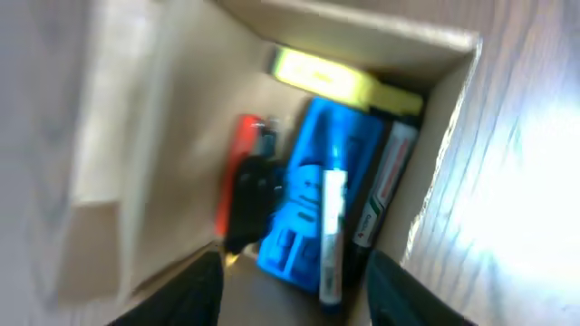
* **jaw tip to the printed label distance:** 4.8 inches
* **the white-barrelled pen range from camera:** 7.9 inches
* **tool tip to the yellow highlighter:** 6.1 inches
* **the white-barrelled pen sideways distance from gripper:** right by 1.1 inches
